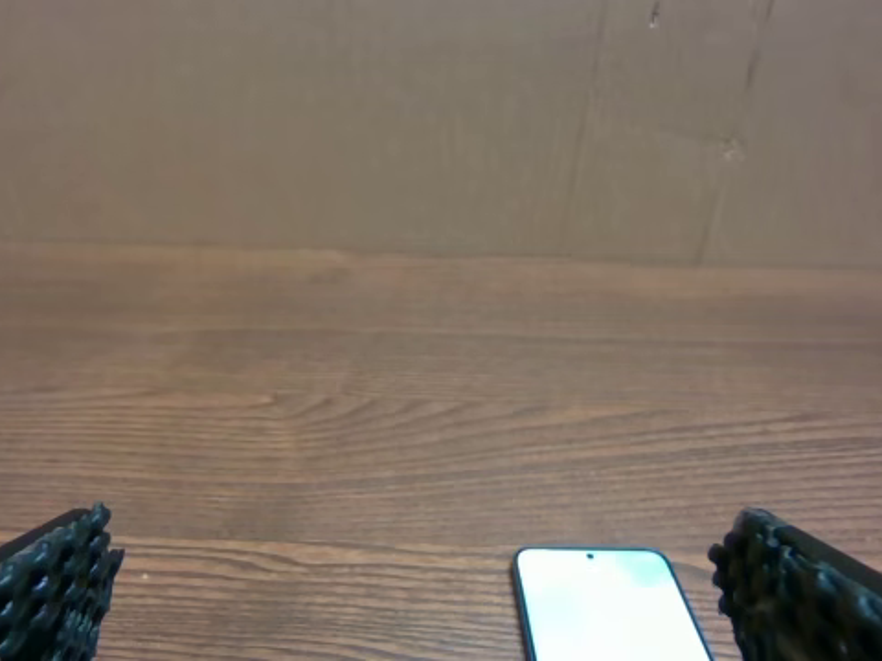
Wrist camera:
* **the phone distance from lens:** 0.274 m
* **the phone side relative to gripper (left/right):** right
